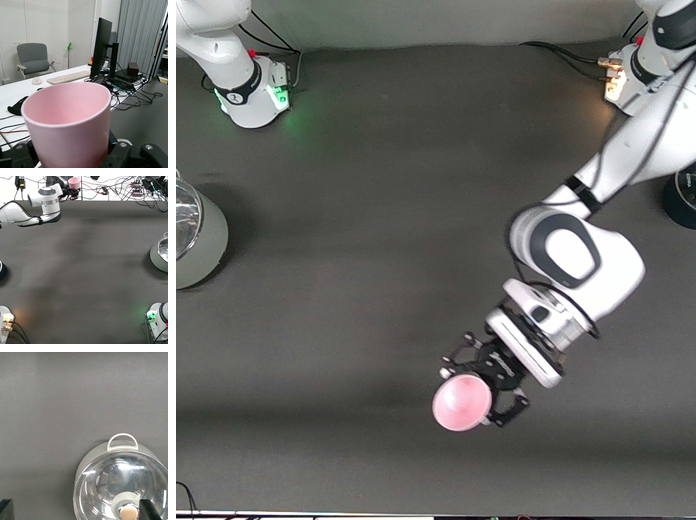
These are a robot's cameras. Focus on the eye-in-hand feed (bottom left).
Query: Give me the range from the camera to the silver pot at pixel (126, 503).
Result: about 445 mm
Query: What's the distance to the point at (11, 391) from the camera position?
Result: about 597 mm
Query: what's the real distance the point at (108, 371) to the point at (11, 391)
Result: about 275 mm
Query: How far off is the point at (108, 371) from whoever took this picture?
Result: about 580 mm
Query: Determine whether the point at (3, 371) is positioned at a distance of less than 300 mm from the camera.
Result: no
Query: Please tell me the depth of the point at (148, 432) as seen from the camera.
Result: about 600 mm
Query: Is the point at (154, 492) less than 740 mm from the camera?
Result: yes
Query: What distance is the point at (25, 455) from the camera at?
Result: about 623 mm
